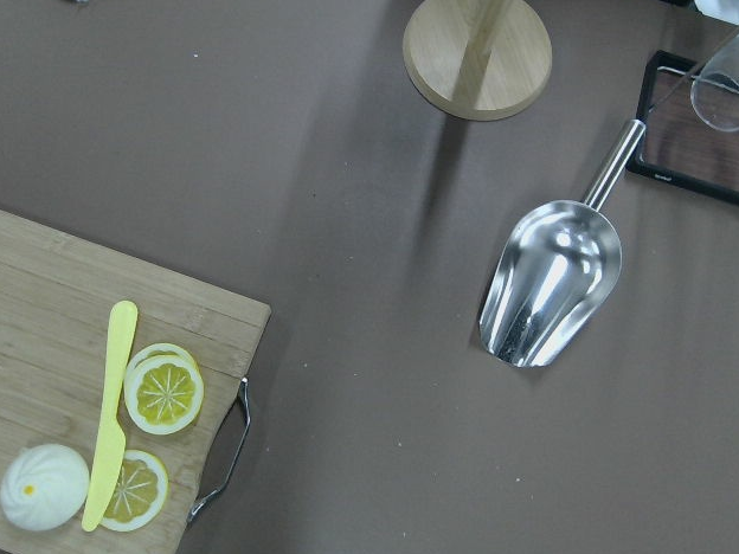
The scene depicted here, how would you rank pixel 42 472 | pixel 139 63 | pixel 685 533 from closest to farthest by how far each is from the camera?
1. pixel 42 472
2. pixel 685 533
3. pixel 139 63

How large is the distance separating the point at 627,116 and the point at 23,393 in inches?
23.59

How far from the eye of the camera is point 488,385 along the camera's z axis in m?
0.475

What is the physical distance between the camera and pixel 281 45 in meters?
0.541

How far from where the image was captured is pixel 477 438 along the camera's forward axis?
46.4cm

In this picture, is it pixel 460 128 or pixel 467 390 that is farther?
pixel 460 128

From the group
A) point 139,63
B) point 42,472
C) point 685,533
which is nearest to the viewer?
point 42,472

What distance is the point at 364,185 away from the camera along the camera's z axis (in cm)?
51.1

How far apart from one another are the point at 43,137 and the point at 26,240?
105 mm

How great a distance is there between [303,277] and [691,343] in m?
0.355

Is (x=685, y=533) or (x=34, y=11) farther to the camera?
(x=34, y=11)

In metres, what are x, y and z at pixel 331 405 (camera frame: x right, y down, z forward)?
(-0.032, 0.108, 0.462)

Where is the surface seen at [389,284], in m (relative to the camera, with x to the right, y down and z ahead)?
(0.018, 0.007, 0.490)

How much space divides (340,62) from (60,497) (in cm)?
44.3

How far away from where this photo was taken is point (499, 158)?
0.526 meters

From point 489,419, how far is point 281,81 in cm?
37.1

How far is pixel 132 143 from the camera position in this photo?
0.507 metres

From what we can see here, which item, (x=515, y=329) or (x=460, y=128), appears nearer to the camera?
(x=515, y=329)

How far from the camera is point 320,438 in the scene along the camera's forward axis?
0.456 meters

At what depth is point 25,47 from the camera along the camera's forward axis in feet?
1.715

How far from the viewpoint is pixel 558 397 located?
0.476 m

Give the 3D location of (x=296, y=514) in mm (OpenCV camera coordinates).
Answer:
(-58, 190, 441)

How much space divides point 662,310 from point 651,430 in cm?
10.8
